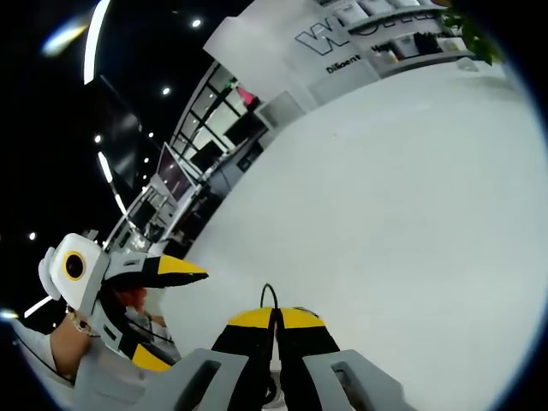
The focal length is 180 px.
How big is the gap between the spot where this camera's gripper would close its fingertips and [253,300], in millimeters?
111

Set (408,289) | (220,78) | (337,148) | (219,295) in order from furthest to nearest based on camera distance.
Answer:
(220,78) → (337,148) → (219,295) → (408,289)

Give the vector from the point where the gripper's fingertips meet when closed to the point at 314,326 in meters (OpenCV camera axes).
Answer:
(0.015, -0.009, -0.049)

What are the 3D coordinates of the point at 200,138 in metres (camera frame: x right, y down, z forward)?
(-1.829, -1.955, 3.826)

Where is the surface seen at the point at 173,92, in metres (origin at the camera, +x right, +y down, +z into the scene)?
(-2.001, -2.454, 2.471)

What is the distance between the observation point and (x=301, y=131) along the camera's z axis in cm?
69.1

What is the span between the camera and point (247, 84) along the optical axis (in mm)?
1953

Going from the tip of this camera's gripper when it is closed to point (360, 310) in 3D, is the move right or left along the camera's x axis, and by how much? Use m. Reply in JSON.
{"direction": "right", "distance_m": 0.067}

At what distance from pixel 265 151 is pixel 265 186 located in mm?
421

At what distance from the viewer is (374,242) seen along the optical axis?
0.534ft

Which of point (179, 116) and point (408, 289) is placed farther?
point (179, 116)

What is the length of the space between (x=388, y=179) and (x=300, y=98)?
92.62 inches

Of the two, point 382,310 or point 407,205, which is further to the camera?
point 407,205

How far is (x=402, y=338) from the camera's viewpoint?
86 mm

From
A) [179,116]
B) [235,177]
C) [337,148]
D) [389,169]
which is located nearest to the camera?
[389,169]

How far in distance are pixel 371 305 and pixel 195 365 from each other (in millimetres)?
136

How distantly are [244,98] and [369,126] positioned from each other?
2.270m

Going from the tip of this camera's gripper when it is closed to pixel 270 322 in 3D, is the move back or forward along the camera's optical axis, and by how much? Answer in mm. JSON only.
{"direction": "back", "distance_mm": 46}

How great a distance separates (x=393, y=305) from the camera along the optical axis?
110mm

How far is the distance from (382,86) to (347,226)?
2.317 ft

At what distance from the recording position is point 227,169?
211.8cm

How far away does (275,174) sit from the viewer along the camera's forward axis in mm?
507

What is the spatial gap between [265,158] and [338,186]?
532 millimetres

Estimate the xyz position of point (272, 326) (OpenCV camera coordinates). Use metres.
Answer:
(-0.002, 0.053, 0.078)

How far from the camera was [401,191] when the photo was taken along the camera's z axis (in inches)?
6.94

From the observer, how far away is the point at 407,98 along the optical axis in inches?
11.94

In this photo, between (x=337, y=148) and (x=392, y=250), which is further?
(x=337, y=148)
